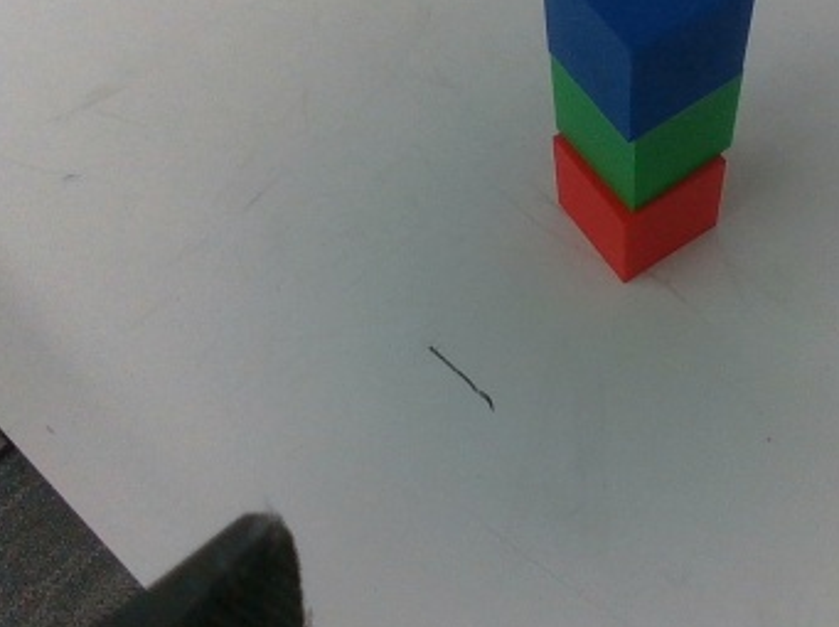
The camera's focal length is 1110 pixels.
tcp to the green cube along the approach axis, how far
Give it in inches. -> 11.2in
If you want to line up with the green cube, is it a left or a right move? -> right
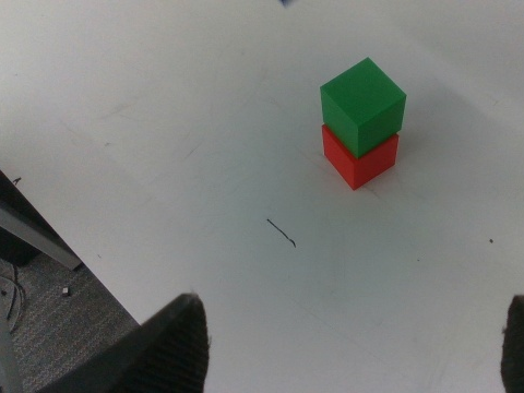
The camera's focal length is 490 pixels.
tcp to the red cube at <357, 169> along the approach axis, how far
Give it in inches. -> 12.4in
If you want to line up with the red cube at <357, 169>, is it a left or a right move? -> right
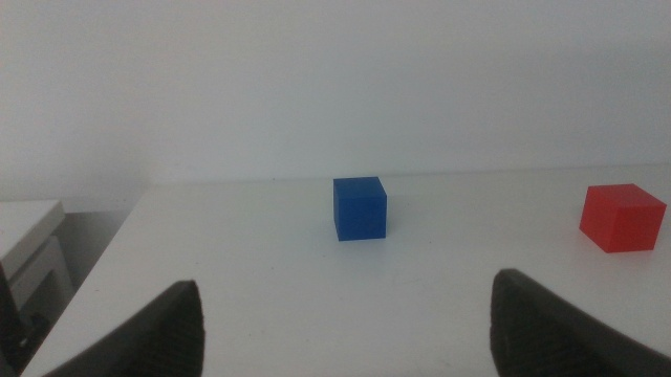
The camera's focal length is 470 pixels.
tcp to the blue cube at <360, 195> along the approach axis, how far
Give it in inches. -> 13.8in
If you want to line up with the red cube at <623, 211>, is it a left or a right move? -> right
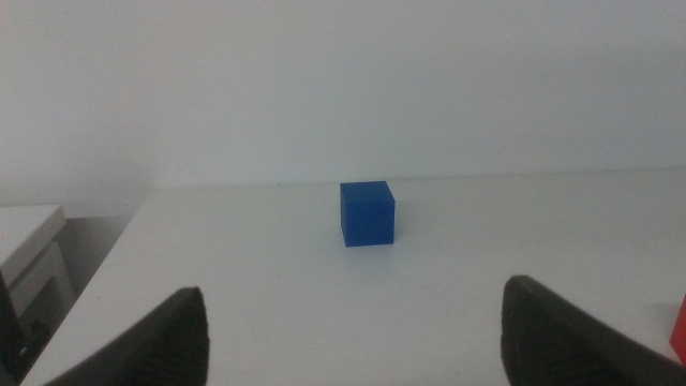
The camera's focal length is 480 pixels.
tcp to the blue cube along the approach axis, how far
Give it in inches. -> 13.6in
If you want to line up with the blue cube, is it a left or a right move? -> right
